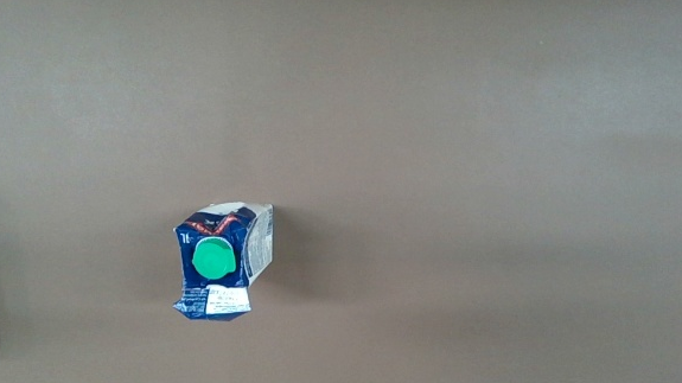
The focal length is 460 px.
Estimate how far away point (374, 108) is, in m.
0.52
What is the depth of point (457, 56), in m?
0.51
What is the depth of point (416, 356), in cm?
58.5
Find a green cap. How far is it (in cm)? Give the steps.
Position in the image: (212, 254)
Endpoints: (192, 258), (235, 258)
Span in pixels = 235 - 192 = 43 px
Actual span ≈ 3.5 cm
Depth = focal length · actual span / span in pixels = 460 · 3.5 / 43 = 37.4 cm
